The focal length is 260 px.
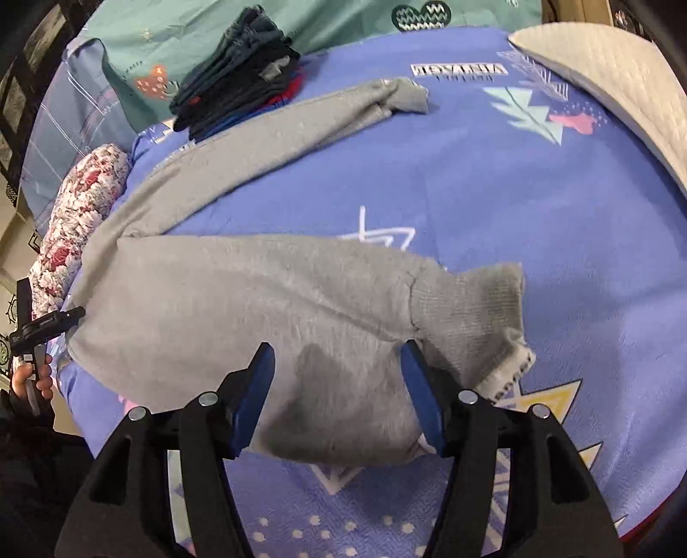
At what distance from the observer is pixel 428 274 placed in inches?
5.53

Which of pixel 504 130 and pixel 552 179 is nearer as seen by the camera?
pixel 552 179

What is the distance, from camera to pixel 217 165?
1.169ft

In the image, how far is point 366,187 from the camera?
8.93 inches

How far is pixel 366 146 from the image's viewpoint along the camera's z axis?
0.868ft

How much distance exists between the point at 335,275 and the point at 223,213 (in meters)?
0.20

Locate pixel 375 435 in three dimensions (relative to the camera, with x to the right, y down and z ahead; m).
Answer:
(0.017, 0.074, 0.110)

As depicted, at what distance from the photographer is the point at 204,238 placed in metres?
0.24

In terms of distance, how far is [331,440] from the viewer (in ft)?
0.38

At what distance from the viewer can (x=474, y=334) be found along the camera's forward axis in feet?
0.37

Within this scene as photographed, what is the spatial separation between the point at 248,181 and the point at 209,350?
226 millimetres

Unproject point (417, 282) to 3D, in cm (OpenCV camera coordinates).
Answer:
(4.2, 0.1, 14.0)

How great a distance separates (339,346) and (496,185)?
0.584 feet

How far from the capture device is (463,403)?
70 millimetres

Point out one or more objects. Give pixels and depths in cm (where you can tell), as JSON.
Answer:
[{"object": "grey sweatpants", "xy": [241, 295], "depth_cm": 18.6}, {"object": "blue patterned bedspread", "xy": [493, 206], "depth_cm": 17.3}, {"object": "white quilted pillow", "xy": [614, 81]}, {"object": "teal printed sheet", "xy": [343, 21]}]

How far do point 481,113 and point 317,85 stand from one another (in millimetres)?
303

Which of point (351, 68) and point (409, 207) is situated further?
point (351, 68)

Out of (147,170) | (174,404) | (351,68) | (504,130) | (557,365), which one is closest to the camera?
(557,365)
